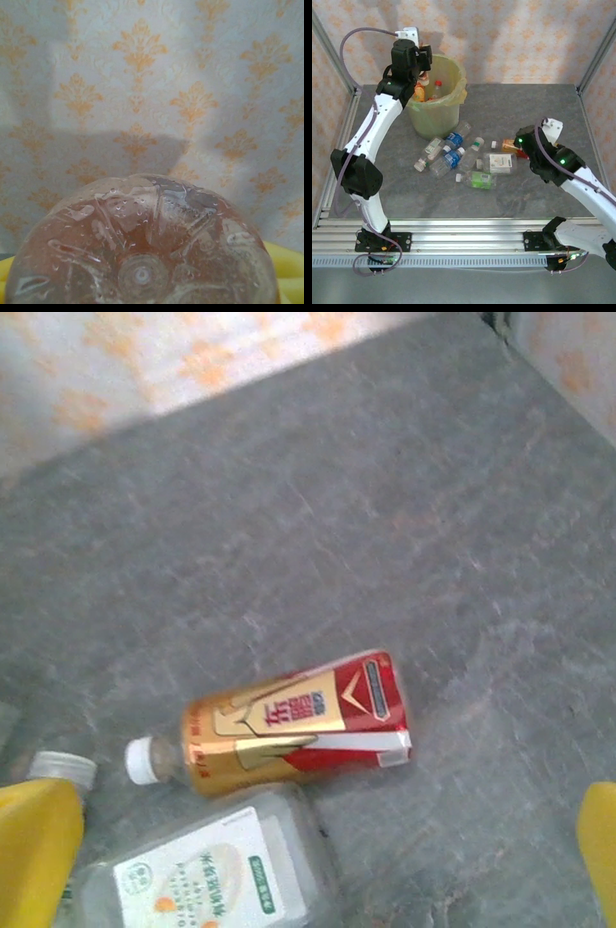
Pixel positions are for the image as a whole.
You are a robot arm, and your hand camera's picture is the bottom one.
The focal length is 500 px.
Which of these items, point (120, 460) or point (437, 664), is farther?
point (120, 460)

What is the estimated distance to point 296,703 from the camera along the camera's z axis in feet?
0.994

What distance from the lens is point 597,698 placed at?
1.096 ft

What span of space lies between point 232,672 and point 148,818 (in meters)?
0.117

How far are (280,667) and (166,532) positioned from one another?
18.8cm

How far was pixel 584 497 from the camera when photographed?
413mm

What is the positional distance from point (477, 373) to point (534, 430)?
0.100m

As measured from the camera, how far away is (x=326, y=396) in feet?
1.747

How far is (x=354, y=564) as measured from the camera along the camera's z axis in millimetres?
423

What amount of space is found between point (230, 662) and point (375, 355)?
388 millimetres

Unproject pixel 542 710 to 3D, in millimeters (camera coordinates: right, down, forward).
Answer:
(161, 62, 337)

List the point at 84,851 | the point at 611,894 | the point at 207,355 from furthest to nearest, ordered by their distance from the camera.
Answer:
the point at 207,355
the point at 84,851
the point at 611,894

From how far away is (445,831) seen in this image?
313 millimetres

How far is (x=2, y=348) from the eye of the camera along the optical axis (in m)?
0.466

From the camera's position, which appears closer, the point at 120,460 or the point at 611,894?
the point at 611,894

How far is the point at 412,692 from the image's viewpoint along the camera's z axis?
360 mm

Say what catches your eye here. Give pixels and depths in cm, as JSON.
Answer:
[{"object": "red-gold bottle", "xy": [285, 729], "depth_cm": 29.7}]

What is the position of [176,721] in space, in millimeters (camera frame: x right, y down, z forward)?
(-99, 77, 383)
